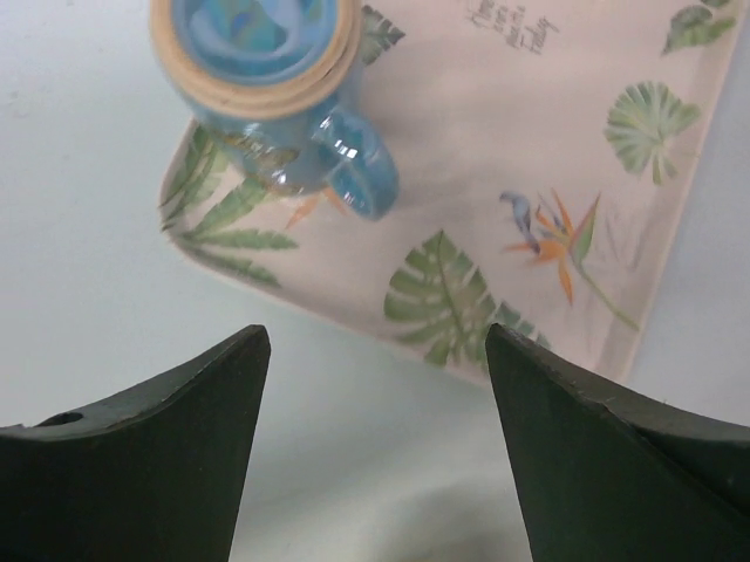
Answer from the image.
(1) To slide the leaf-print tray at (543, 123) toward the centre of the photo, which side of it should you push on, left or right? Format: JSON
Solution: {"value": "right"}
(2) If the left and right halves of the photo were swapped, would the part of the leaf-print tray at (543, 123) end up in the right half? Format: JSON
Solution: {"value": "no"}
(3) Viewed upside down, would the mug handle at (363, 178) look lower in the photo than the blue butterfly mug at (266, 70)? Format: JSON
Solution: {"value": "no"}
